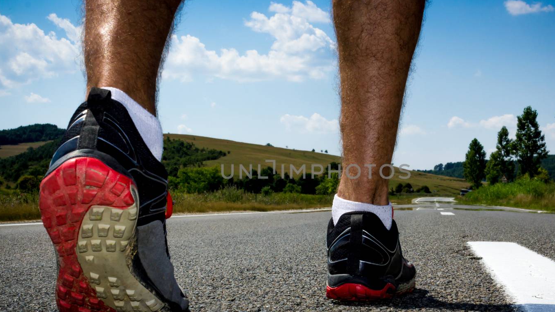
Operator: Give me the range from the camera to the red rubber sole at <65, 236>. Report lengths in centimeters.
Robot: 49.7
